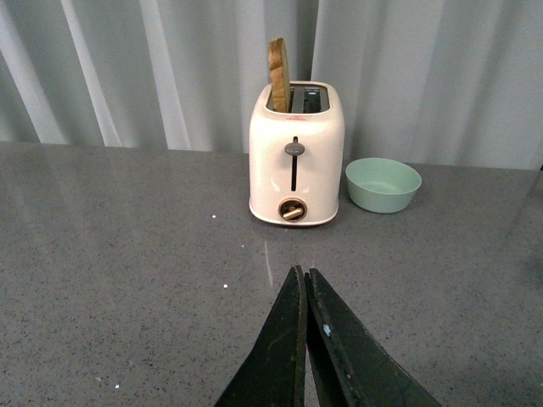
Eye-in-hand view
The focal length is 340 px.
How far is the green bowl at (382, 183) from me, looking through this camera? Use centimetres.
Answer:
The green bowl at (382, 183) sits 60.4 cm from the camera.
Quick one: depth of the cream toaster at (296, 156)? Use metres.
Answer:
Looking through the camera, the cream toaster at (296, 156) is about 0.420 m away.
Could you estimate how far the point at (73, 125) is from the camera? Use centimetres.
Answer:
The point at (73, 125) sits 76.3 cm from the camera.
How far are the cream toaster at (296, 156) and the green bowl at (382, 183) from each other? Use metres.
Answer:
The straight-line distance between the cream toaster at (296, 156) and the green bowl at (382, 183) is 0.249 m.
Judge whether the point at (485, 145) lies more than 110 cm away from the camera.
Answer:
No.
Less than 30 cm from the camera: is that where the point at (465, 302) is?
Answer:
No.
